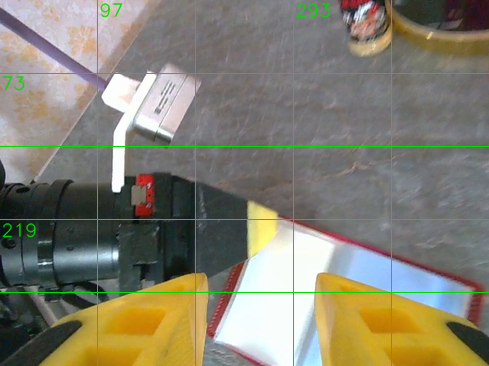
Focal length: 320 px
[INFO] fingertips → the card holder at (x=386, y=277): 14 centimeters.
